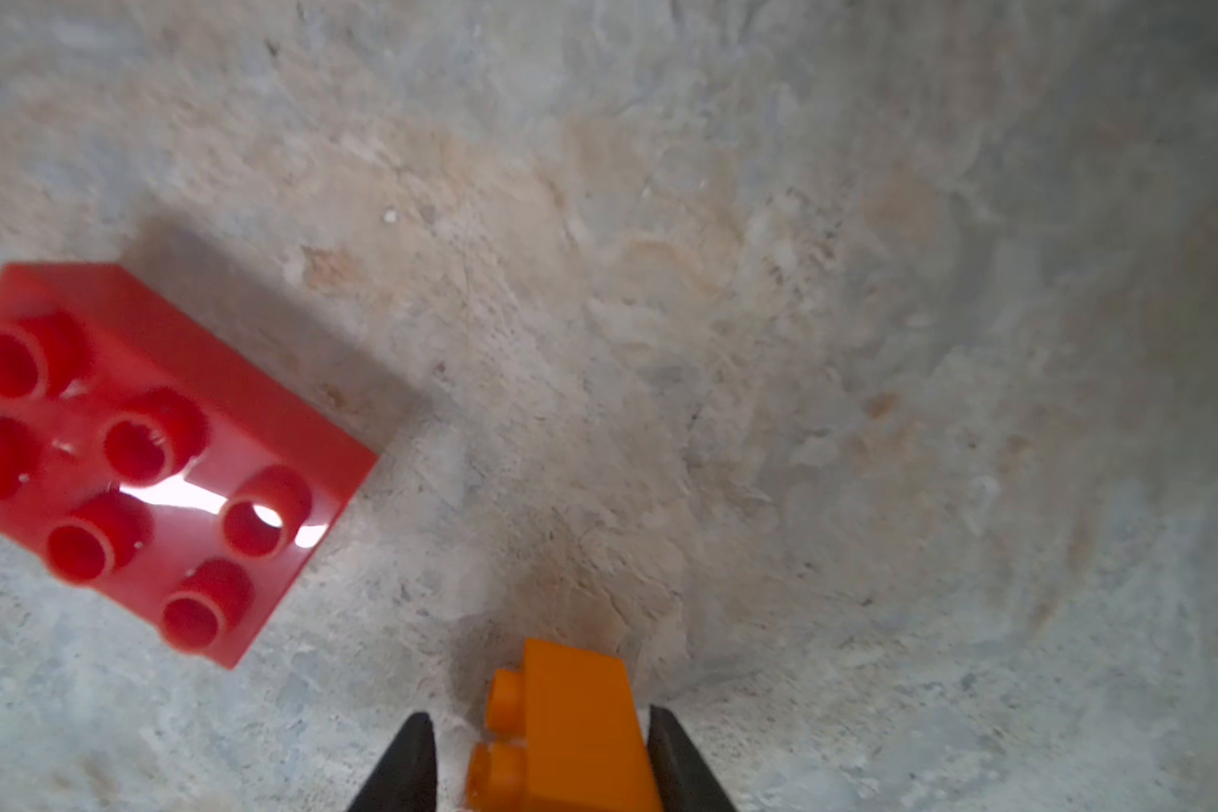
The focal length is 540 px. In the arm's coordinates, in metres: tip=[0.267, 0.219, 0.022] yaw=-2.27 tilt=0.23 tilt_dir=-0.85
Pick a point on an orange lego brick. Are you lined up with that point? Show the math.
Orange lego brick: pixel (565, 810)
Spot straight below the gripper: (536, 734)
Offset right in the picture ≈ 0.003 m
Offset up in the picture ≈ 0.007 m (as if seen from straight overhead; perspective puts the point's pixel below the landing spot)
Picture right, in the arm's axes = (cos(yaw), sin(yaw)) = (cos(-2.27), sin(-2.27)) = (-0.644, -0.765)
Picture up, in the arm's axes = (-sin(yaw), cos(yaw)) = (0.765, -0.644)
Move = offset right * picture right + offset up * picture up = 0.003 * (-0.644, -0.765) + 0.007 * (0.765, -0.644) = (0.003, -0.007) m
Goal = tip + move = (0.267, 0.219) + (0.003, -0.007) = (0.270, 0.212) m
Distance to move = sqrt(0.003^2 + (-0.007)^2) = 0.008 m
Lined up (within 0.02 m)? 0.008 < 0.02, so yes
